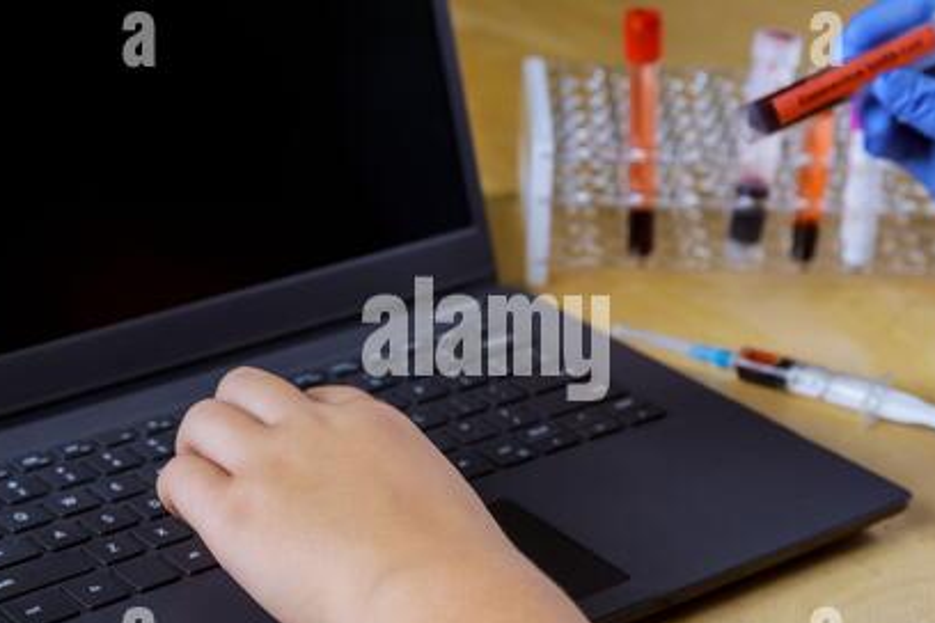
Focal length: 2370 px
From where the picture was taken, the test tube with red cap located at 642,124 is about 0.834 m away.
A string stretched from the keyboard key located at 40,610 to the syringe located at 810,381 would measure 0.268 m.
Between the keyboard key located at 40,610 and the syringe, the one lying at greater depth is the syringe.
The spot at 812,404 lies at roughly 0.765 m from the camera.
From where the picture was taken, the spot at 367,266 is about 0.775 m away.
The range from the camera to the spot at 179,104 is 0.731 m.
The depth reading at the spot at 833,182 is 0.858 m.
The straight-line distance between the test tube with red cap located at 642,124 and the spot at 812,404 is 0.130 m.
